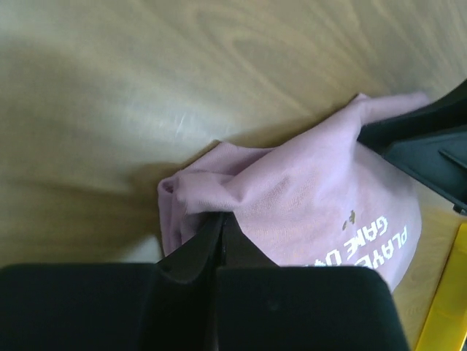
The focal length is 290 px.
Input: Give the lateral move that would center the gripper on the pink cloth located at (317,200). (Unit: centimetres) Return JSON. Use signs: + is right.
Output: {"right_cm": 6.0}
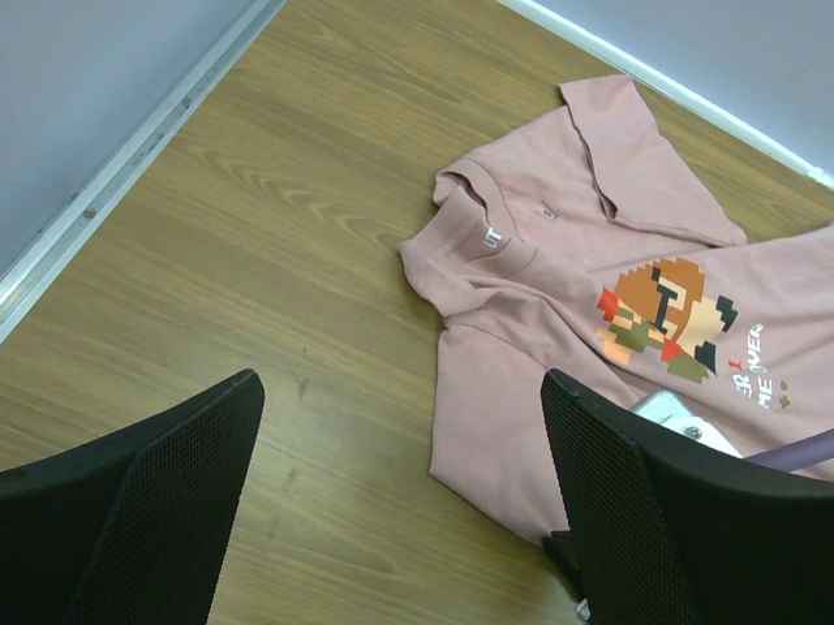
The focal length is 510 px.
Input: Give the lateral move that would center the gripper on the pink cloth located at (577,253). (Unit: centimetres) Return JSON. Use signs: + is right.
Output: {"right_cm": 13.9}
